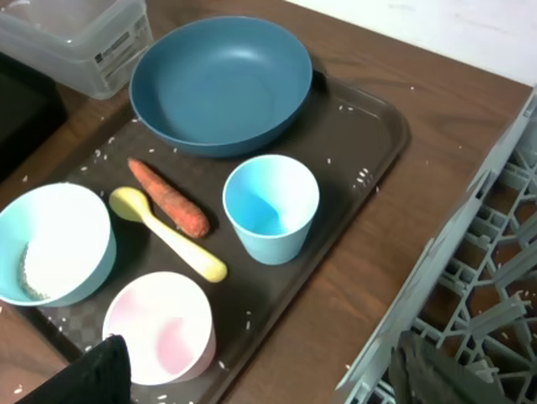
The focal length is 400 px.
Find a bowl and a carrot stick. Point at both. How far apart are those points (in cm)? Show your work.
Bowl: pixel (223, 76), depth: about 49.5 cm
Carrot stick: pixel (181, 210), depth: about 38.6 cm
Offset across the image: about 17.1 cm
Depth offset = 49.5 - 38.6 = 10.9 cm
Distance = sqrt(offset across the image^2 + depth offset^2) = sqrt(17.1^2 + 10.9^2) = 20.3 cm
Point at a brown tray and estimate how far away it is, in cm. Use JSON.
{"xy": [347, 138], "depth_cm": 44.3}
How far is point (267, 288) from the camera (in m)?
0.37
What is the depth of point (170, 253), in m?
0.39
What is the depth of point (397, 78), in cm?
48.3
